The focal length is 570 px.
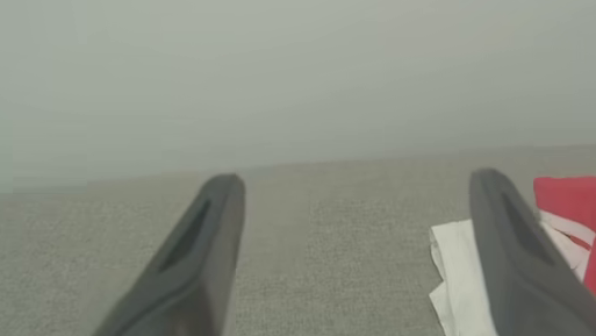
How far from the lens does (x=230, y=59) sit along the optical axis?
0.62m

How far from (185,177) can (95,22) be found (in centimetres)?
21.8

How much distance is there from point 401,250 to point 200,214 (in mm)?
270

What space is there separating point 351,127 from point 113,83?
25.9 centimetres

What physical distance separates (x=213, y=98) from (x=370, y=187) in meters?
0.27

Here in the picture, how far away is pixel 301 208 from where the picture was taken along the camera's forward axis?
411 millimetres

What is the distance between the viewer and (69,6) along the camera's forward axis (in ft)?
1.94

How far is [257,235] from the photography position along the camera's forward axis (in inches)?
15.10

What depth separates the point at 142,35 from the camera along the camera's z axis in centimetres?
60.6

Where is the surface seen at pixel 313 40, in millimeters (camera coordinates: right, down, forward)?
(17, -137, 610)

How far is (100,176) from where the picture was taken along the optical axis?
2.218 ft

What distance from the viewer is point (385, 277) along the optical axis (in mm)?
330

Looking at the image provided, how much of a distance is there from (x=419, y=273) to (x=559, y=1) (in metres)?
0.43

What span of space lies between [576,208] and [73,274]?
0.30 meters

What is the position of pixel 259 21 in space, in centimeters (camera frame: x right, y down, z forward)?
(-3.9, -15.3, 60.1)

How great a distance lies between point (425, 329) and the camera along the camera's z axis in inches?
11.37

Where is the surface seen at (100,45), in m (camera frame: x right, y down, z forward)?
(-0.199, -0.125, 0.610)

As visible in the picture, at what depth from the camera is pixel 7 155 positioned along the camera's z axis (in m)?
0.66
